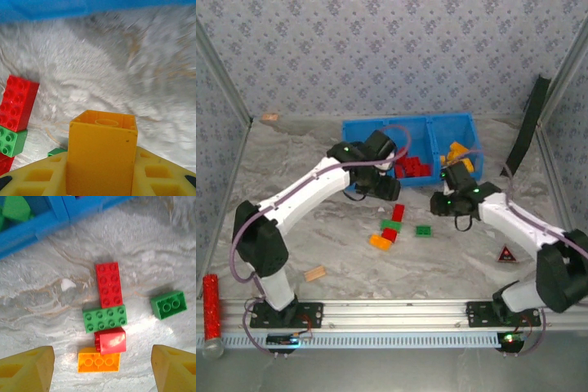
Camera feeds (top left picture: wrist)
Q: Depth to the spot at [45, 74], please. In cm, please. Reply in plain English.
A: The spot at [45, 74] lies at roughly 20.0 cm from the camera.
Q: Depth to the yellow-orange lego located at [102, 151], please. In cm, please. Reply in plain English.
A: The yellow-orange lego located at [102, 151] lies at roughly 7.2 cm from the camera.
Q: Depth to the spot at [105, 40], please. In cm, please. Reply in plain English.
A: The spot at [105, 40] lies at roughly 18.2 cm from the camera.
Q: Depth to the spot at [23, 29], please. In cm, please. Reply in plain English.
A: The spot at [23, 29] lies at roughly 20.7 cm from the camera.
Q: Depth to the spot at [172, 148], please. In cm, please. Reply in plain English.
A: The spot at [172, 148] lies at roughly 16.6 cm from the camera.
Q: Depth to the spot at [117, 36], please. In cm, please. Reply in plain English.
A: The spot at [117, 36] lies at roughly 17.9 cm from the camera.
